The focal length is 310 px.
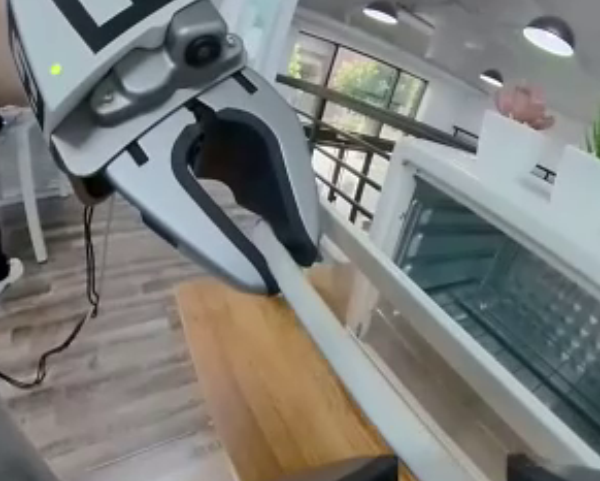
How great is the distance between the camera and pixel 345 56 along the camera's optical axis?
5.36m

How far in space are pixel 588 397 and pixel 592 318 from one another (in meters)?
0.12

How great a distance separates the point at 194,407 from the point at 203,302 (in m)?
0.86

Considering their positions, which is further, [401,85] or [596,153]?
[401,85]

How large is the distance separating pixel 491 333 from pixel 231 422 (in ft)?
1.23

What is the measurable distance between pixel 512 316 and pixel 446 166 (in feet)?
1.05

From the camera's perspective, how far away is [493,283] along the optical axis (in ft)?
1.40

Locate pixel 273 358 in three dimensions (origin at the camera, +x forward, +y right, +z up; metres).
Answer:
(0.378, -0.038, -0.137)

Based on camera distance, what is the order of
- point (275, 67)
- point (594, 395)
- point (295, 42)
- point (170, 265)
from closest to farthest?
point (594, 395) < point (170, 265) < point (275, 67) < point (295, 42)

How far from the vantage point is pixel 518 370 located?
0.33 meters

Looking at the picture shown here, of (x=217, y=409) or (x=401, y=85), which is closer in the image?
(x=217, y=409)

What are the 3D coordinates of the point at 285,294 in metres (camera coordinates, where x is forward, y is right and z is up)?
(0.169, -0.008, -0.027)

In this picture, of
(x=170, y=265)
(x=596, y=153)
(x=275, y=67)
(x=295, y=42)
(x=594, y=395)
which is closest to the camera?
(x=596, y=153)

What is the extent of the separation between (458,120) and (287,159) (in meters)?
6.51

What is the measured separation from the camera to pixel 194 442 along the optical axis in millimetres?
991

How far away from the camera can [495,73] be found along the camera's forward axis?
435.4 cm

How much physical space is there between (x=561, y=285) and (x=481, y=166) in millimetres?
248

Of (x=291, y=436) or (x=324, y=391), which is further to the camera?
(x=324, y=391)

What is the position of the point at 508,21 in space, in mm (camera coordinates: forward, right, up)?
(3482, 2493, 3328)

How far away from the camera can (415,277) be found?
34.9 centimetres

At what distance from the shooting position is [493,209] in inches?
7.34

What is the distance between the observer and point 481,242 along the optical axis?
0.37 meters

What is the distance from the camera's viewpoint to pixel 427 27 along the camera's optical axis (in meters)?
4.51
